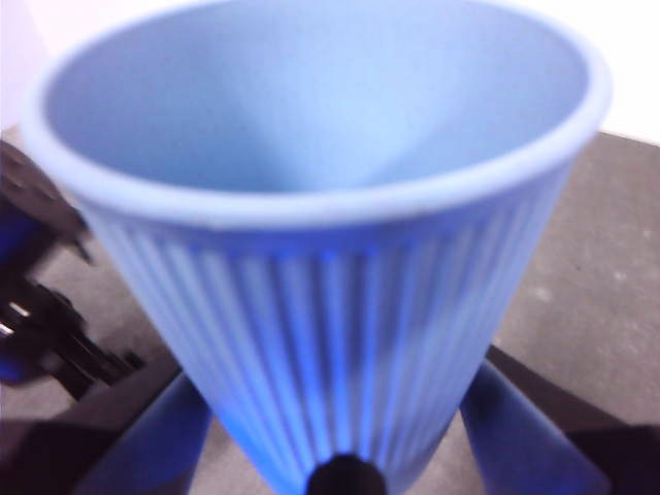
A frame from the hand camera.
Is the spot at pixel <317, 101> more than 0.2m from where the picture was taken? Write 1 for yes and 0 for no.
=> 0
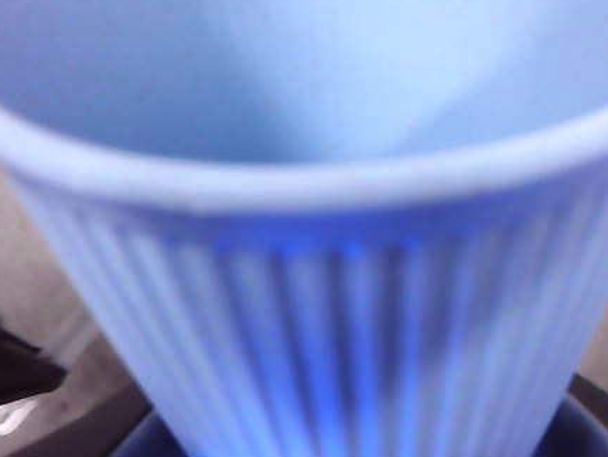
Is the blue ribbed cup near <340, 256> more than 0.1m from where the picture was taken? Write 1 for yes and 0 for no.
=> 0
